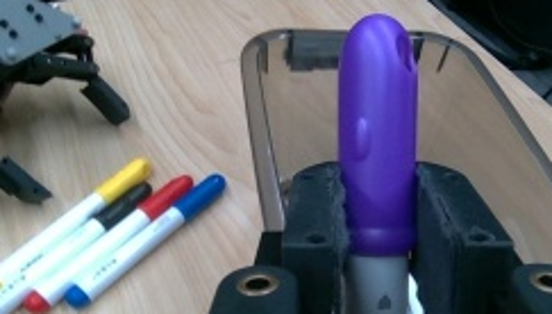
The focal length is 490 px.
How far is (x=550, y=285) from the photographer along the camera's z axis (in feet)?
0.220

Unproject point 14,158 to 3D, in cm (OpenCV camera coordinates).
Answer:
(-20.0, 0.1, 40.5)

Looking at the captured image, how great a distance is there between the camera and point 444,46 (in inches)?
13.49

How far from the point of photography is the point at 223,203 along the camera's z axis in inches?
15.30

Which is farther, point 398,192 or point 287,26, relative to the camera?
point 287,26

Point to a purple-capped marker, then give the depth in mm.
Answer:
(378,167), 101 mm

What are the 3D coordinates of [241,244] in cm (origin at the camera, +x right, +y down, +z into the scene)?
(-2.4, 6.4, 36.5)

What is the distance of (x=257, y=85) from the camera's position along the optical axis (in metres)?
0.287

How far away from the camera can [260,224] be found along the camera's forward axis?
378 millimetres

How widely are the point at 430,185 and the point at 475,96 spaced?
10.17 inches

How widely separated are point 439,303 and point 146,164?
1.099 ft

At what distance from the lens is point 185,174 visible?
1.331 ft

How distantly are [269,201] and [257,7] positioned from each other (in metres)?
0.406

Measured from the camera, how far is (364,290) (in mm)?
99

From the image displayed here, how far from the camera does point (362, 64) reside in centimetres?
10.5

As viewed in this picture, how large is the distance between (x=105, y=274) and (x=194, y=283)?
56mm

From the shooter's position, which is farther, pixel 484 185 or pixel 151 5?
pixel 151 5

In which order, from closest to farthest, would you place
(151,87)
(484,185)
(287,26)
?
(484,185) < (151,87) < (287,26)
